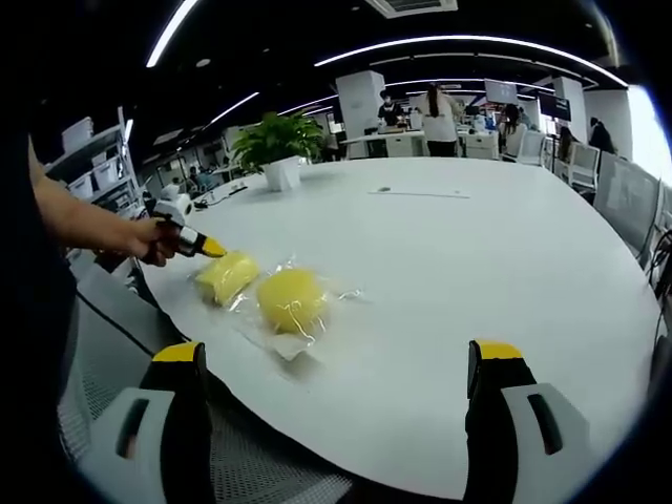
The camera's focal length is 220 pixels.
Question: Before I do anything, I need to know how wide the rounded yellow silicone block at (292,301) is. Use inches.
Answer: 3.1 in

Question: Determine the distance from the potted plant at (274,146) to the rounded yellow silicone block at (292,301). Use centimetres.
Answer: 71.5 cm

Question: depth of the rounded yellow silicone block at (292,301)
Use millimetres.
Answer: 225 mm

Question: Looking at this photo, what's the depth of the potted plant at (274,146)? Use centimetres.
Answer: 75.2 cm

